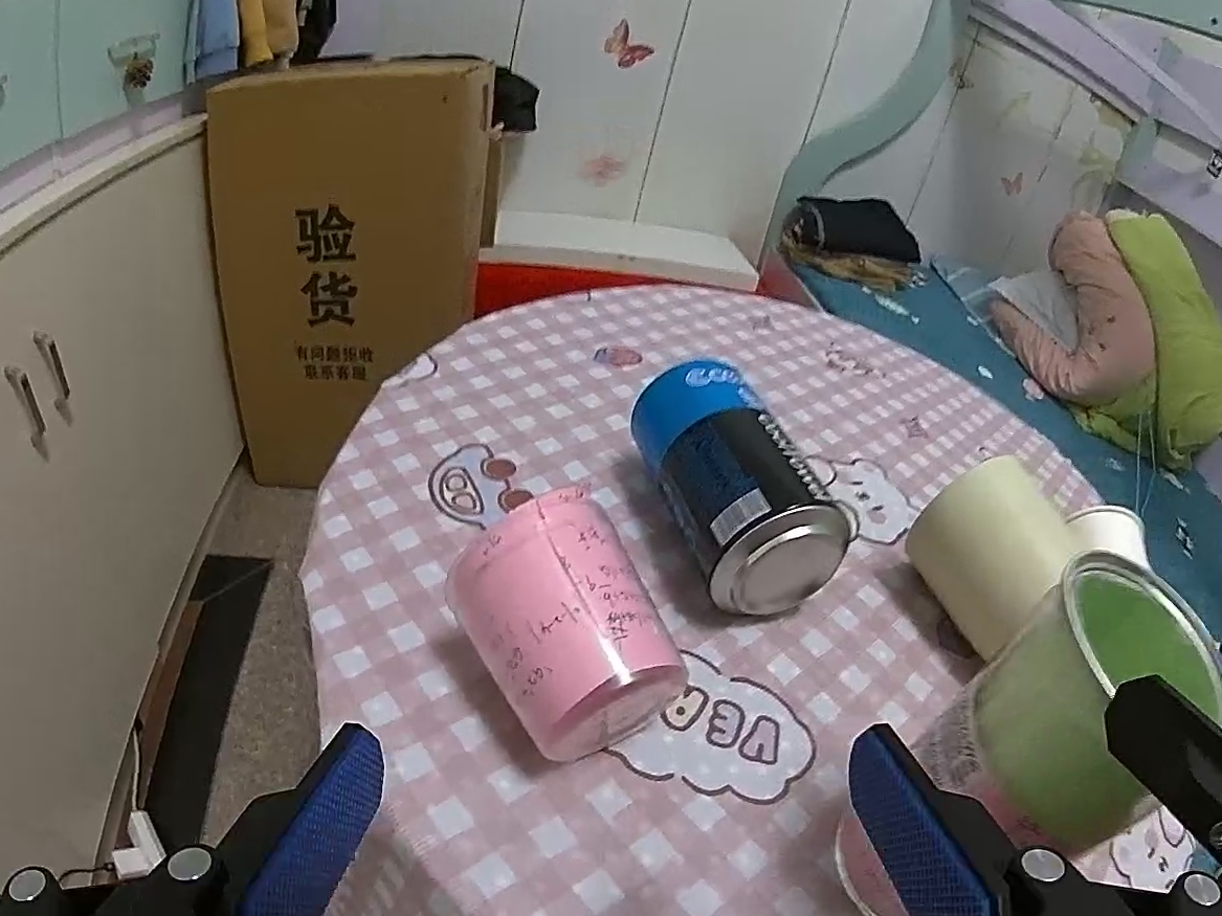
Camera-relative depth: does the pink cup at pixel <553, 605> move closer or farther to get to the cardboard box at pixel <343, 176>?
Farther.
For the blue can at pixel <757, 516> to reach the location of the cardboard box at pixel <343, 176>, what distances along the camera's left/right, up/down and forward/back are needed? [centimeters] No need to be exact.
47 centimetres to the left / 56 centimetres up / 56 centimetres forward.
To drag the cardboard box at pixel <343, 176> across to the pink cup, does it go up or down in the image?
Down.
